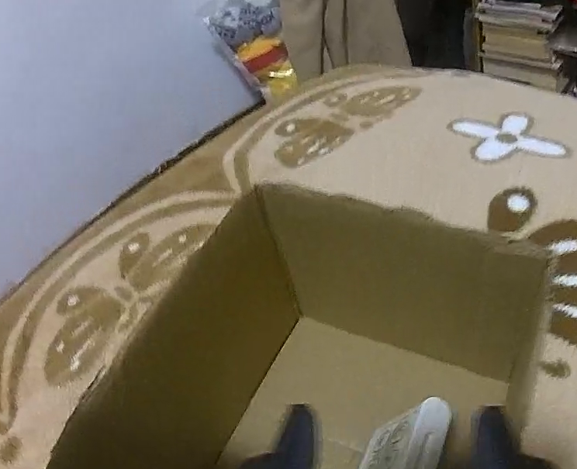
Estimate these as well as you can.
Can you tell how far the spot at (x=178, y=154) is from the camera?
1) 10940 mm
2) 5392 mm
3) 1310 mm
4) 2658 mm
3) 1310 mm
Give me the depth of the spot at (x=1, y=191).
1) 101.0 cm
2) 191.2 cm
1) 101.0 cm
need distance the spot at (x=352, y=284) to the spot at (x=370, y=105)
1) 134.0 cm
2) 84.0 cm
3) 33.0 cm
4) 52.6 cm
3) 33.0 cm
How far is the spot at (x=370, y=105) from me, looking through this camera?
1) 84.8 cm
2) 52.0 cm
2) 52.0 cm
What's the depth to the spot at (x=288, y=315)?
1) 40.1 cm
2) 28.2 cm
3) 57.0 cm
2) 28.2 cm
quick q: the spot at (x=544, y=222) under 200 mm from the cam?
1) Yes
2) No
2) No
